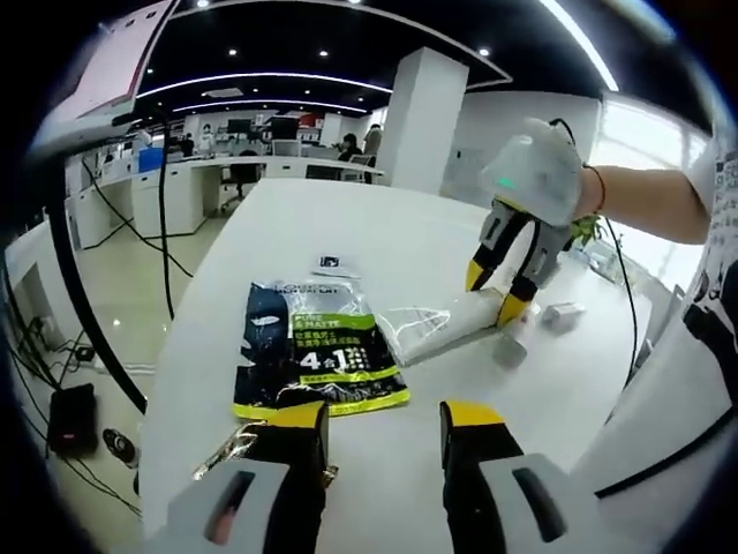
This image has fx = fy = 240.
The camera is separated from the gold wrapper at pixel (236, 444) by 9.8 centimetres.
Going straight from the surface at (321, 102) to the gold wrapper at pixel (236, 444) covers 667.2 centimetres.
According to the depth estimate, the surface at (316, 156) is 295.2 centimetres from the camera.
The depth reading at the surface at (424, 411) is 15.0 centimetres.
